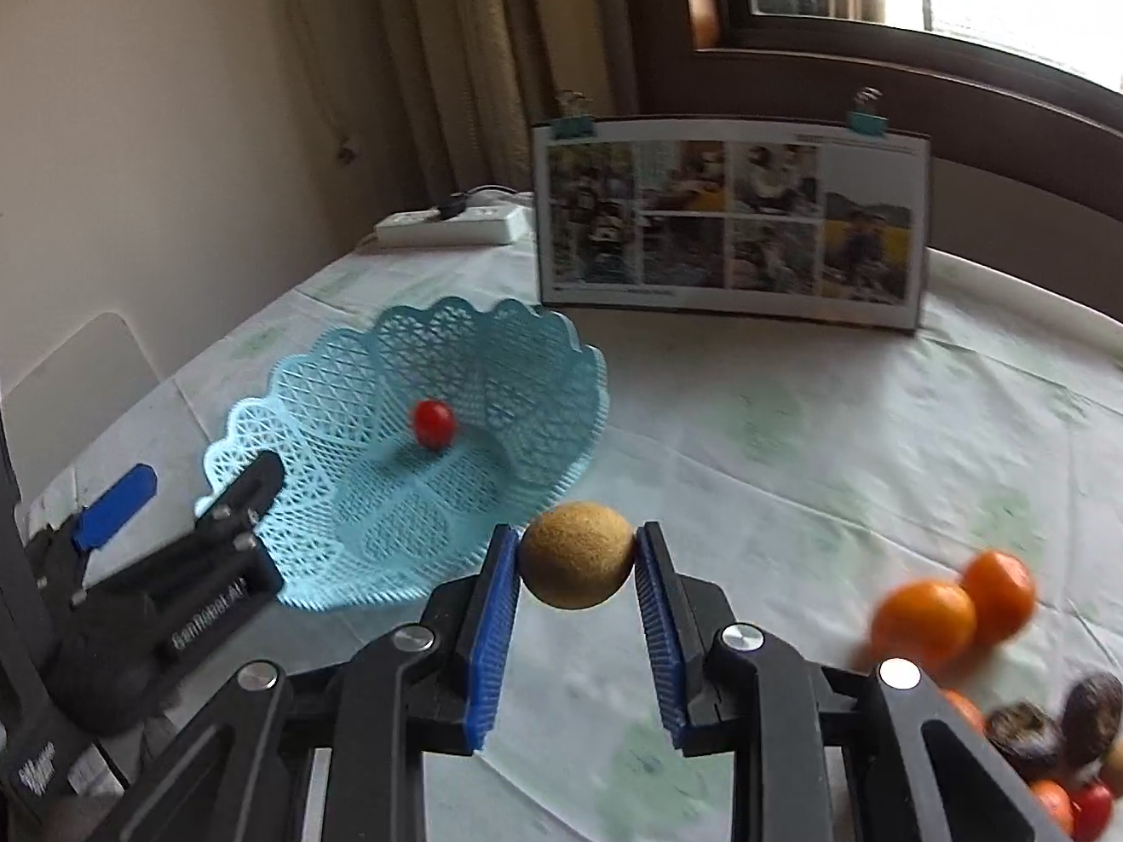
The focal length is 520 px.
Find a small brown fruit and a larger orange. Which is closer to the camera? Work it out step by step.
Small brown fruit: pixel (574, 556), depth ~ 10.6 cm
Larger orange: pixel (924, 622), depth ~ 14.6 cm
Compare the depths: 10.6 < 14.6
Answer: small brown fruit
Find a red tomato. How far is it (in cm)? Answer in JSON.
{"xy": [433, 418], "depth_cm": 28.5}
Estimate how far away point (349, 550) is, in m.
0.241
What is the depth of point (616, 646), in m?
0.193
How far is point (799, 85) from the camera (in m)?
0.583
